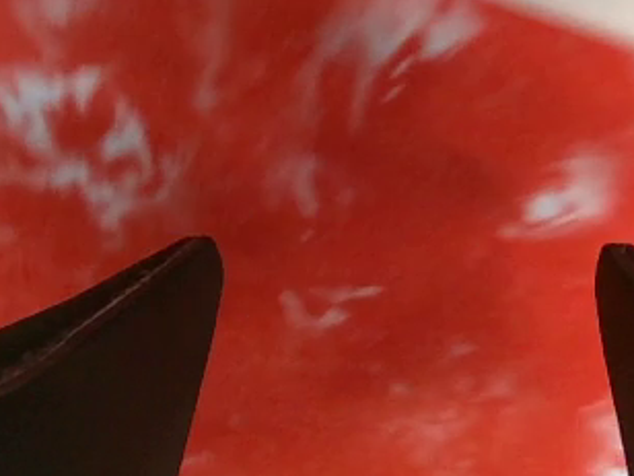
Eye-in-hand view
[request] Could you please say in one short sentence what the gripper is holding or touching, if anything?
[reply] The gripper doesn't appear to be holding anything between its fingers.
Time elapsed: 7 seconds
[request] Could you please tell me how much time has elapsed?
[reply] 7 seconds
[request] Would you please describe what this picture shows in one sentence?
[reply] A blurry close-up shows a glossy red surface with pale reflections, a small white area at the top right, and dark gripper fingers at the left and right edges.
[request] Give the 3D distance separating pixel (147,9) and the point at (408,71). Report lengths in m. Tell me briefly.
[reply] approx 0.058 meters
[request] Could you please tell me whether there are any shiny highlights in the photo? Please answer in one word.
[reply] Yes
